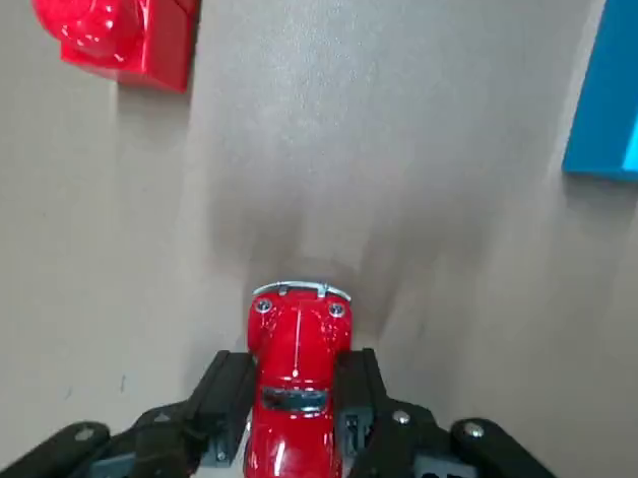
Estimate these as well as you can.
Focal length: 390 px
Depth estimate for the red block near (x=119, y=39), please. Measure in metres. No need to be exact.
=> ~0.13m.
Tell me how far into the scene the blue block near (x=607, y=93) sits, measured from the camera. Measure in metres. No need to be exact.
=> ~0.15m.
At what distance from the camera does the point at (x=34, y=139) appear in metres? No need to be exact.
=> ~0.18m.
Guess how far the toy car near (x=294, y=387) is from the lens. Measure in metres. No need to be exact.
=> ~0.14m.
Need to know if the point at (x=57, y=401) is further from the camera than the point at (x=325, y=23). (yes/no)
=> Yes.
